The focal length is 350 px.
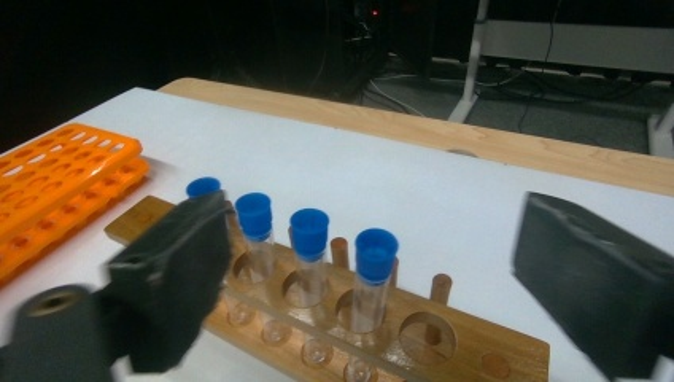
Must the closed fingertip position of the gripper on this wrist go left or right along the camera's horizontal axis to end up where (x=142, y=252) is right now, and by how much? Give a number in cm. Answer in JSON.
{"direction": "left", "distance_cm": 4.3}

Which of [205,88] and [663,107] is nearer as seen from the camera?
[205,88]

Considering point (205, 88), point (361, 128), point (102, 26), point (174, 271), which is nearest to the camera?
point (174, 271)

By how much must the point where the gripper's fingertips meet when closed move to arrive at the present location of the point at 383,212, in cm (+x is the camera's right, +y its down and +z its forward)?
(3.5, 1.4, 20.6)

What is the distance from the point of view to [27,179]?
1.066ft

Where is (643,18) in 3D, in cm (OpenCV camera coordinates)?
(128.9, -72.3, 144.8)

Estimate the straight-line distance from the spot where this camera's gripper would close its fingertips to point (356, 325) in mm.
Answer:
63

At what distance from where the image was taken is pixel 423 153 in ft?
1.255

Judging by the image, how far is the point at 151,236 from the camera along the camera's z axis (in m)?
0.067

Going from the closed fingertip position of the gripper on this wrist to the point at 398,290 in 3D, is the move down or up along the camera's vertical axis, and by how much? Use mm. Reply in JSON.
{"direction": "down", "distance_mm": 40}

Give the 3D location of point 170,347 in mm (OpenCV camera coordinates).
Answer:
(-30, 29, 62)

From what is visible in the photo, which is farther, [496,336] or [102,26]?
[102,26]

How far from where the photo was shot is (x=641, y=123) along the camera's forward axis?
1.469 meters

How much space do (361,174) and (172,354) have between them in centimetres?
31.0

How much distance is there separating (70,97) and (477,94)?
169.6cm

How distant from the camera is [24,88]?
3.118 ft

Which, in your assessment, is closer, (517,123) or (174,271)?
(174,271)

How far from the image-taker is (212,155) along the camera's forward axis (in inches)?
16.43

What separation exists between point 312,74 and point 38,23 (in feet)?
3.135

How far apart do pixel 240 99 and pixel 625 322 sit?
1.890ft

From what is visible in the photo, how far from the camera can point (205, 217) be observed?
0.074 meters

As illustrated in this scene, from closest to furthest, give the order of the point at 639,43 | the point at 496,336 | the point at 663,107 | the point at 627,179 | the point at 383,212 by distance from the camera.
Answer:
1. the point at 496,336
2. the point at 383,212
3. the point at 627,179
4. the point at 639,43
5. the point at 663,107

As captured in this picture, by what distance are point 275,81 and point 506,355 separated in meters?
1.649

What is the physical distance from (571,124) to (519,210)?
1521mm

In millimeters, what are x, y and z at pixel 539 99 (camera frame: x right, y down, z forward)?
(1000, -447, 1689)

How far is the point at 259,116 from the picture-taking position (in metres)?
0.479

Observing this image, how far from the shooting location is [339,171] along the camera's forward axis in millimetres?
371
